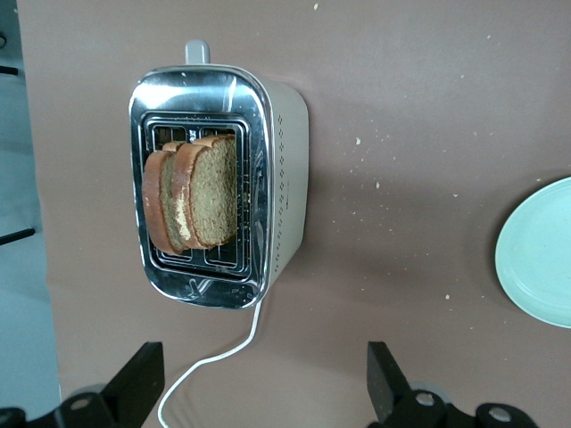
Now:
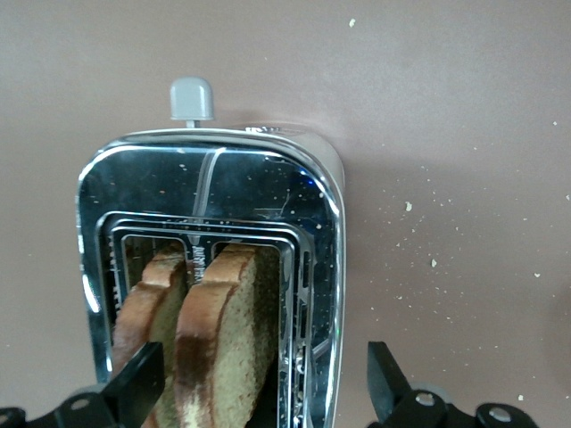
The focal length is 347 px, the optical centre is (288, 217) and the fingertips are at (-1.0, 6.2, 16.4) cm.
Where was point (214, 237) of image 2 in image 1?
[201, 125]
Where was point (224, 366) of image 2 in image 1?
[200, 187]
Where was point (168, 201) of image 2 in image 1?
[177, 103]
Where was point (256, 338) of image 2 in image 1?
[226, 195]
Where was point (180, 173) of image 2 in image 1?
[183, 87]
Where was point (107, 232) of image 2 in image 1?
[145, 125]
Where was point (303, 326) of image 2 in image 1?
[249, 179]
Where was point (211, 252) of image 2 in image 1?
[199, 134]
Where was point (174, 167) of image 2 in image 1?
[180, 83]
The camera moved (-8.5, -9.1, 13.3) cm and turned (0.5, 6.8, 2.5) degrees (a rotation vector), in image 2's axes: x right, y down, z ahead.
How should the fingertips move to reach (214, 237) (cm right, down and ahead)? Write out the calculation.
In image 1: (201, 125)
Lens distortion: small
Without the rotation = (201, 125) rotated by (-0.5, -6.8, -2.5) degrees = (152, 130)
Parallax in y = 130 - 237 = -107 px
Pixels from centre = 130 - 217 = -87 px
Depth = (focal length * move down - pixels from centre * move ahead) / parallax = (347 * (-9.1) - (-87) * 13.3) / (-107) = (-3157.7 - (-1157.1)) / (-107) = -2000.6 / (-107) = 18.7 cm
Right of the camera = (x - centre x) * depth / focal length = (214 - 288) * 18.7 / 347 = -4.0 cm
Down from the camera = (y - centre y) * depth / focal length = (237 - 217) * 18.7 / 347 = 1.1 cm
From the fingertips = (right, down, depth) - fingertips = (-4.0, 1.1, 18.7) - (-1.0, 6.2, 16.4) = (-3.0, -5.1, 2.3) cm
If I closed now, would that point be between the fingertips? no
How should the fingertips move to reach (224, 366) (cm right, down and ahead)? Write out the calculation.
In image 1: (200, 187)
Lens distortion: small
Without the rotation = (200, 187) rotated by (-0.5, -6.8, -2.5) degrees = (153, 194)
Parallax in y = 194 - 366 = -172 px
Pixels from centre = 194 - 217 = -23 px
Depth = (focal length * move down - pixels from centre * move ahead) / parallax = (347 * (-9.1) - (-23) * 13.3) / (-172) = (-3157.7 - (-305.9)) / (-172) = -2851.8 / (-172) = 16.6 cm
Right of the camera = (x - centre x) * depth / focal length = (224 - 288) * 16.6 / 347 = -3.1 cm
Down from the camera = (y - centre y) * depth / focal length = (366 - 217) * 16.6 / 347 = 7.1 cm
From the fingertips = (right, down, depth) - fingertips = (-3.1, 7.1, 16.6) - (-1.0, 6.2, 16.4) = (-2.1, 0.9, 0.2) cm
If I closed now, would that point be between the fingertips? maybe
